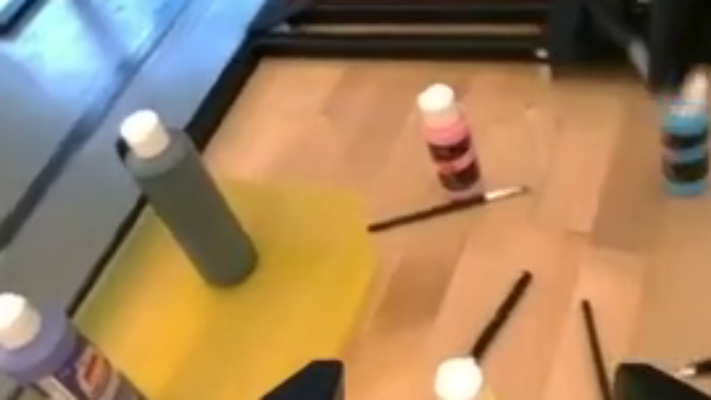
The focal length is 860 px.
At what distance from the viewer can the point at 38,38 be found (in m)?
2.915

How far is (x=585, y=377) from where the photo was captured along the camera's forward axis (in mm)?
552

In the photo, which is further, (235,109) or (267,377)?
(235,109)

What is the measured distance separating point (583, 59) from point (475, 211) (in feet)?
0.589

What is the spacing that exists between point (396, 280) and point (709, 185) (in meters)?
0.247

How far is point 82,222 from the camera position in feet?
7.213

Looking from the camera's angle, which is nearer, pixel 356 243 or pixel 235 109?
pixel 356 243

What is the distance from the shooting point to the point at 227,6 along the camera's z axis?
2.728 m

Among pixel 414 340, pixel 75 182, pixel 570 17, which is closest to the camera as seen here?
pixel 414 340

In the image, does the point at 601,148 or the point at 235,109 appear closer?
the point at 601,148

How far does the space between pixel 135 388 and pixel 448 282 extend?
0.240 meters

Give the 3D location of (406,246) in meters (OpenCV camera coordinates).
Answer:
(0.041, 0.037, 0.677)

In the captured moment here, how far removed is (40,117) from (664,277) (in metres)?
2.321

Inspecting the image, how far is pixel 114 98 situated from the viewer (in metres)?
2.540

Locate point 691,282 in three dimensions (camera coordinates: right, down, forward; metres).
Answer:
(0.233, 0.058, 0.577)

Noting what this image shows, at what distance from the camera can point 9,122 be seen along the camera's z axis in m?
2.617

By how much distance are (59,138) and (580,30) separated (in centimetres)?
202.8

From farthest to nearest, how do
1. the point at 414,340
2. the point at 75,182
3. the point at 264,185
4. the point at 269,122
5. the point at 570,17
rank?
the point at 75,182 → the point at 269,122 → the point at 570,17 → the point at 264,185 → the point at 414,340

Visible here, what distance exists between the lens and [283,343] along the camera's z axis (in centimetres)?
64.6

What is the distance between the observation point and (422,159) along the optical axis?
0.738m

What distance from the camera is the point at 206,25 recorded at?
269.0 centimetres

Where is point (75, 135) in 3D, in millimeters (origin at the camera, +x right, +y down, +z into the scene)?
(-791, -179, 2467)

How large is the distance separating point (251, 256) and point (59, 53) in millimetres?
2335
